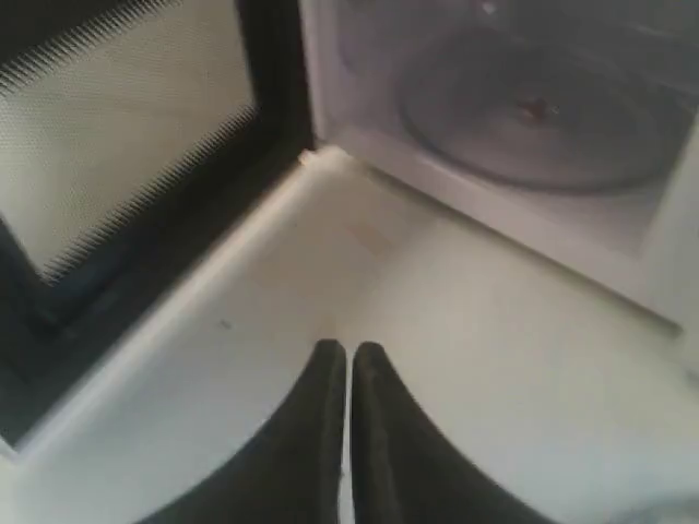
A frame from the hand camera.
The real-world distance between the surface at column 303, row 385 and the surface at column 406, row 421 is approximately 19 mm.
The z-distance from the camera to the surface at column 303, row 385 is 92 mm.
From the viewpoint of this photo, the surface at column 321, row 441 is 77 mm away.
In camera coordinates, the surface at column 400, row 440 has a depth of 78 mm.
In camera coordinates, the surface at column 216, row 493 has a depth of 63 mm.
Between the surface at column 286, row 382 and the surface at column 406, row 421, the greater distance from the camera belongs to the surface at column 286, row 382.
